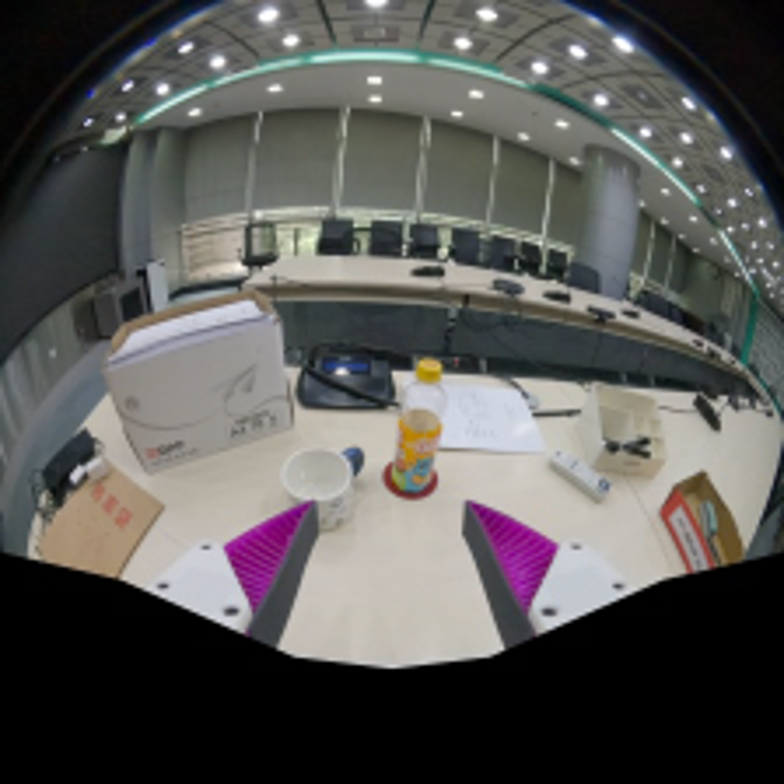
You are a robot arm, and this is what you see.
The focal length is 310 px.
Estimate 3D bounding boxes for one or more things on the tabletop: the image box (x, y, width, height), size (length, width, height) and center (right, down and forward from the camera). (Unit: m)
white mug: [280, 448, 84, 84], [0.109, 0.104, 0.080], [-0.103, 0.136, 0.408] m

